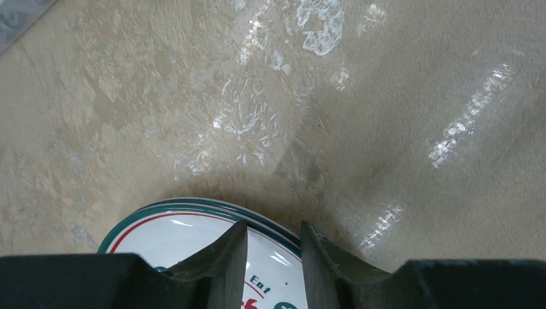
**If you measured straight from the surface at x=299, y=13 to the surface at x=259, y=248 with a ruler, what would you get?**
about 126 millimeters

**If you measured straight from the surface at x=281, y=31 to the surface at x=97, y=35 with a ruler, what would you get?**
about 120 millimeters

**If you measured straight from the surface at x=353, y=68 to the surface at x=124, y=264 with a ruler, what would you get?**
about 128 millimeters

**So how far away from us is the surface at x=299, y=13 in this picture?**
about 134 millimeters

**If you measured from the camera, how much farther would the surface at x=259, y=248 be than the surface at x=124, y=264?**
about 127 millimeters

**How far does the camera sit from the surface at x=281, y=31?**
about 139 millimeters

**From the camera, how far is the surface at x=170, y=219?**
about 171 millimeters

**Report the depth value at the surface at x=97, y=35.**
about 173 millimeters

